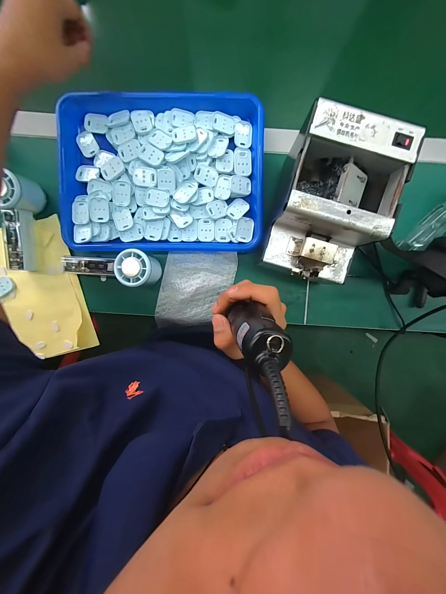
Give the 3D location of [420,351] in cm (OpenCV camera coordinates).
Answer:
(103.1, 28.3, 115.3)

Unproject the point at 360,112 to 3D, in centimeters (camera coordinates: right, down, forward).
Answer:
(14.7, -19.8, 23.7)

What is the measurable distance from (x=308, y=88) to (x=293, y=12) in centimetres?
17.5

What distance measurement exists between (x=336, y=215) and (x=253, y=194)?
0.551 feet

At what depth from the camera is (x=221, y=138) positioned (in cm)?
36.4

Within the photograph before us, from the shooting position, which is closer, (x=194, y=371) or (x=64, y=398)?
(x=64, y=398)

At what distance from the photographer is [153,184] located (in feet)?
1.188

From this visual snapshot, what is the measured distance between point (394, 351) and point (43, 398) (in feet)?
4.840

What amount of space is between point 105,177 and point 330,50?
0.788 metres

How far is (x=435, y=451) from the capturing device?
3.568 feet

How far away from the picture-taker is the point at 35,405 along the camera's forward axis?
0.171 meters

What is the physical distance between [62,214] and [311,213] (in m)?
0.380

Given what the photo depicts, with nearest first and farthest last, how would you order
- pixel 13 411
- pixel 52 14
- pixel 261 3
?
1. pixel 13 411
2. pixel 52 14
3. pixel 261 3

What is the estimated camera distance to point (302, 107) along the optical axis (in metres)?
0.765

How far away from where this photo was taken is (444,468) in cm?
104.2

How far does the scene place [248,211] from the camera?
0.380 meters

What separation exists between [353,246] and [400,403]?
1.293m

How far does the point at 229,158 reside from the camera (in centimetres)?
36.6

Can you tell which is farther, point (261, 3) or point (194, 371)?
point (261, 3)

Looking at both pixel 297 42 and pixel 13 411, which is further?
pixel 297 42

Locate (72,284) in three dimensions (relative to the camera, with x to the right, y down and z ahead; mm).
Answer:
(-261, -23, 385)

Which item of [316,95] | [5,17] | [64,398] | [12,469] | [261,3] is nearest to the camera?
[12,469]

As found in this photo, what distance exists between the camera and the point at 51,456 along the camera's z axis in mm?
143
